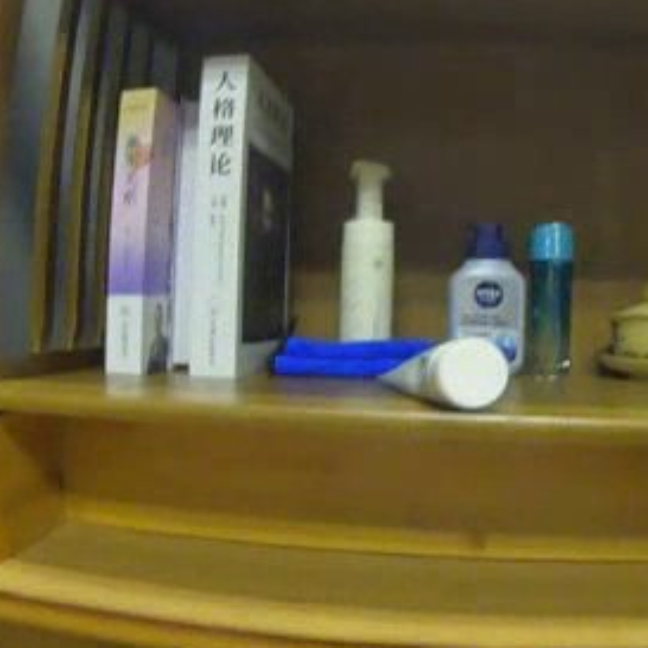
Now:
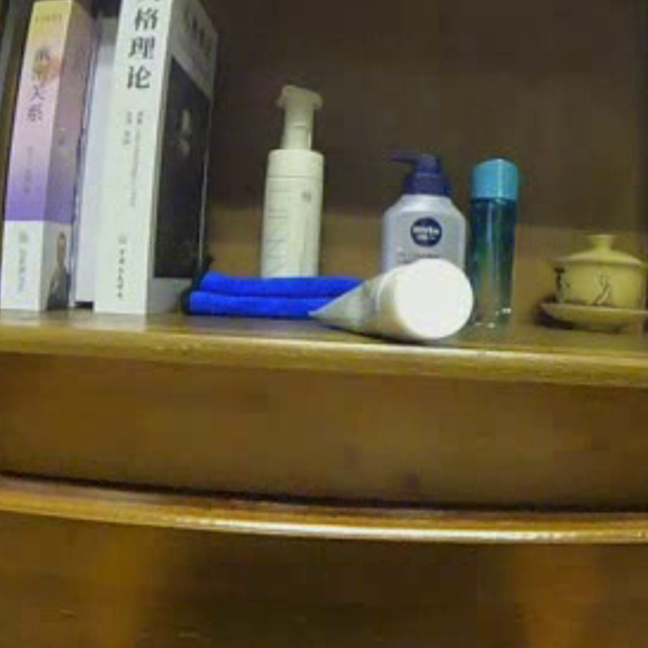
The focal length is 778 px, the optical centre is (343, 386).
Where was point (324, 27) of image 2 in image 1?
[391, 95]
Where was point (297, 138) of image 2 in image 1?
[369, 209]
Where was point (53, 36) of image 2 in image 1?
[141, 125]
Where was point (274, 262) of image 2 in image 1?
[351, 325]
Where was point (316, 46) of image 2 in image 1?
[385, 113]
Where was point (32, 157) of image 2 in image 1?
[129, 237]
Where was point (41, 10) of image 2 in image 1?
[129, 100]
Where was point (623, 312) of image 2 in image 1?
out of view
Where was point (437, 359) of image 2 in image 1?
[478, 420]
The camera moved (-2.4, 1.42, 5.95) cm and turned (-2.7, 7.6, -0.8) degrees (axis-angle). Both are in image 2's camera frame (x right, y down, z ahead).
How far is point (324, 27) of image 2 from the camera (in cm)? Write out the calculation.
In image 1: (391, 95)
Lens distortion: too large to triangulate
Estimated depth: about 64.8 cm
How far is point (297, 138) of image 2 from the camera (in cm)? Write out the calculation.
In image 1: (369, 209)
Lens distortion: too large to triangulate
Estimated depth: about 56.4 cm
